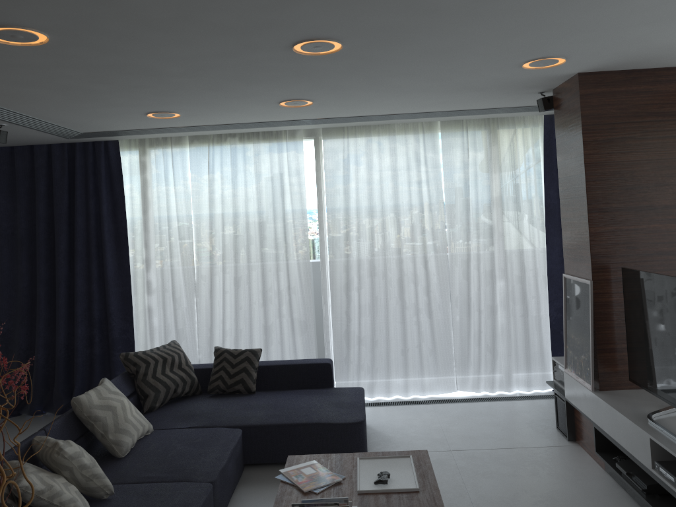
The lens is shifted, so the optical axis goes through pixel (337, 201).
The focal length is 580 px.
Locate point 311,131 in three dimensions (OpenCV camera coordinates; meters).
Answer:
(-0.26, -0.68, 5.65)

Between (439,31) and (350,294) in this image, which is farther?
(350,294)

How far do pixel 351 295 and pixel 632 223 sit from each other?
257cm

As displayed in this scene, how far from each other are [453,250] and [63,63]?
3683 mm

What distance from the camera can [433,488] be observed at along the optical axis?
2857 millimetres

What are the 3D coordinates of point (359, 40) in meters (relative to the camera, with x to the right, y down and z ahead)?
(0.11, -0.79, 2.86)

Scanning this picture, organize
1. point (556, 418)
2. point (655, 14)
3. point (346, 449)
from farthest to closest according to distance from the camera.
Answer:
point (556, 418) → point (346, 449) → point (655, 14)

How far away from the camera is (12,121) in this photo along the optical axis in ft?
14.2

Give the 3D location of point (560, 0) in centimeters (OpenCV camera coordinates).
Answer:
(94, -85, 245)

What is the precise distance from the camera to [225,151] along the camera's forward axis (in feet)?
18.5

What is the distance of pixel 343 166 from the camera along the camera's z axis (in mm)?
5455

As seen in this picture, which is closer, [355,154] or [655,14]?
[655,14]

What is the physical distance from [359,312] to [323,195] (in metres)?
1.17

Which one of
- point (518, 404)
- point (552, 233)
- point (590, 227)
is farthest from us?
point (552, 233)

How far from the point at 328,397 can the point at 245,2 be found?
10.6 ft

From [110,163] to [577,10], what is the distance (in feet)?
14.5

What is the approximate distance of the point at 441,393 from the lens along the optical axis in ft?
17.7

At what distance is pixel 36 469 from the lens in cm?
277

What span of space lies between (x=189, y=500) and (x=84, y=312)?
3.09m

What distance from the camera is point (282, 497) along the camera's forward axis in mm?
2851

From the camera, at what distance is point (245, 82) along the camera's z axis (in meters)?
3.58

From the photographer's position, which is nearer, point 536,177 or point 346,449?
point 346,449

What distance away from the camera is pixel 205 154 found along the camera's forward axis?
18.4ft
